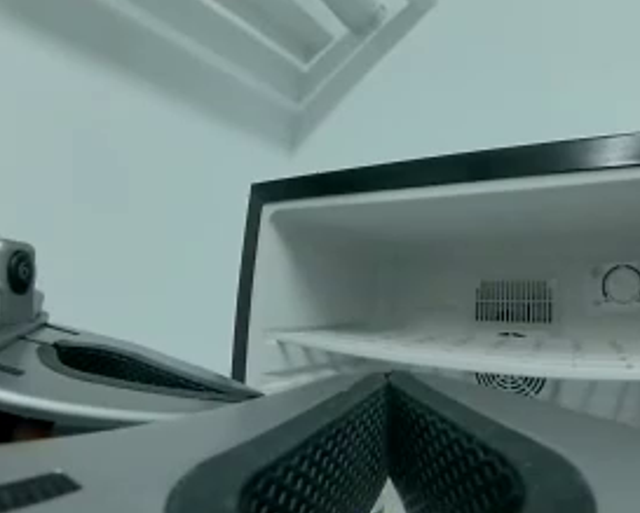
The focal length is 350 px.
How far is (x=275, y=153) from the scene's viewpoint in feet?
3.956

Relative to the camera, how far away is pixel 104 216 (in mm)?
754

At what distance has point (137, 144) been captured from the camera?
0.811m

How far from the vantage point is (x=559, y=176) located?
0.610 feet

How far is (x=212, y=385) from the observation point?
13.9 cm

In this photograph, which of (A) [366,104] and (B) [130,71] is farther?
(A) [366,104]

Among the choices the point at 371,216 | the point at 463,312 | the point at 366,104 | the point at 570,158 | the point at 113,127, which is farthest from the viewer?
the point at 366,104

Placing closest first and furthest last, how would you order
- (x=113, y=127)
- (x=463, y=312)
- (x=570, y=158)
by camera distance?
(x=570, y=158) → (x=463, y=312) → (x=113, y=127)

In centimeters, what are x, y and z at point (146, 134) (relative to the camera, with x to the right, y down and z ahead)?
(-43.9, -28.7, 82.8)

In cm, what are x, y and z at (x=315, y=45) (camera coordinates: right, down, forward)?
(-4.2, -77.6, 117.9)

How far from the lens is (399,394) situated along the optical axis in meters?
0.102

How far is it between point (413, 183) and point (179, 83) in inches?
35.18

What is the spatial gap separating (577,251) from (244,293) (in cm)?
37.9

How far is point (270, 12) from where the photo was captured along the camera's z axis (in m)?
1.022

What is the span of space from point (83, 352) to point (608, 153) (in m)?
0.296

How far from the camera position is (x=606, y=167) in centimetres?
16.8

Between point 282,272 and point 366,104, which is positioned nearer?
point 282,272

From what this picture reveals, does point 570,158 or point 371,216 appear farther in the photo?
point 371,216

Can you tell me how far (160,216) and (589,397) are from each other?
92.3 centimetres

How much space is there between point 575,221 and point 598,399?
0.236m

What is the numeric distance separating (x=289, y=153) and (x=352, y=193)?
1045mm

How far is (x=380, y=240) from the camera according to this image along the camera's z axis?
0.399 meters

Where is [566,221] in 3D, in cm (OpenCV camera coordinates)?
(21.3, -2.6, 26.0)
